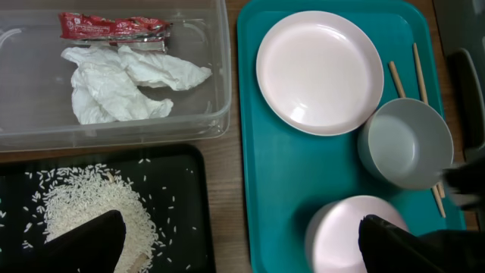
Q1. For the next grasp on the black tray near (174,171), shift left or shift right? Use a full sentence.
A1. The side of the gripper that the black tray near (174,171) is on is the left.

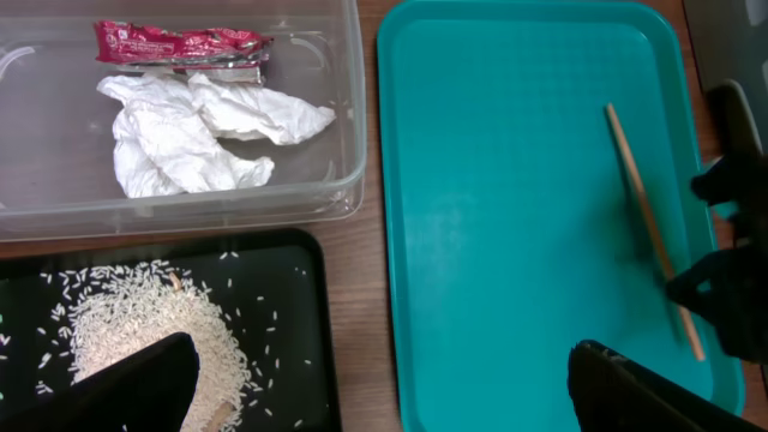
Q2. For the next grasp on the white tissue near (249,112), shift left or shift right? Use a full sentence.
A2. The side of the gripper that the white tissue near (249,112) is on is the left.

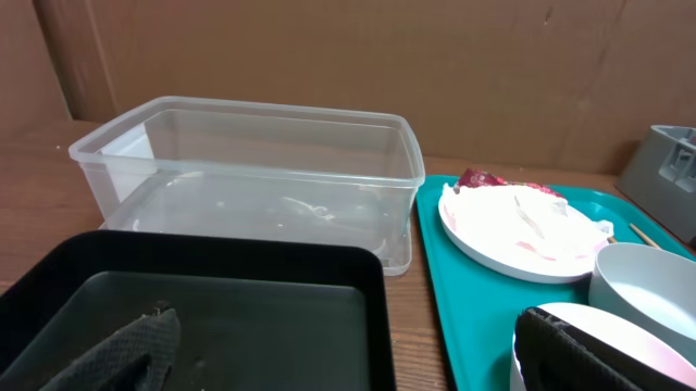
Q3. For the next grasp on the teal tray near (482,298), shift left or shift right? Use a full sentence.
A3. The side of the gripper that the teal tray near (482,298) is on is the right.

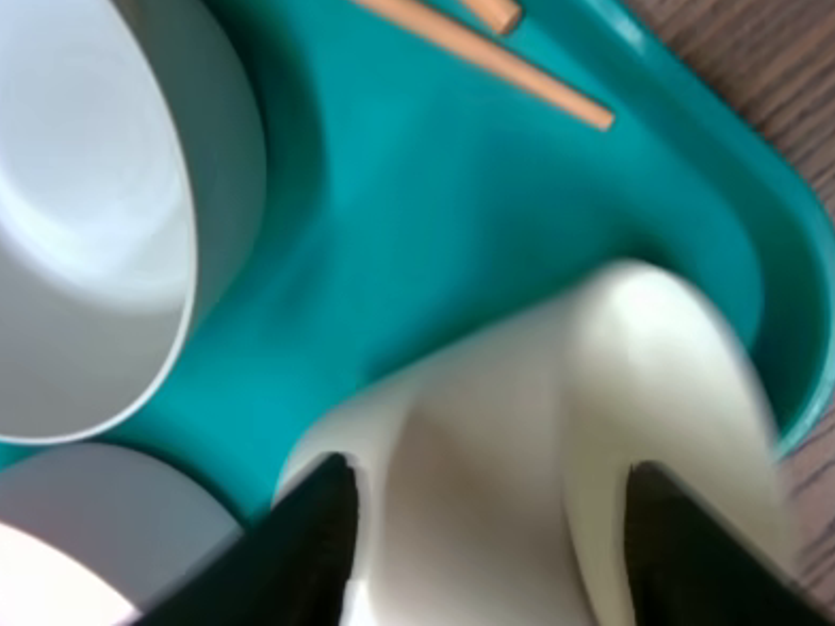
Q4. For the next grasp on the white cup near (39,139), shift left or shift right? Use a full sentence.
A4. The side of the gripper that the white cup near (39,139) is on is the left.

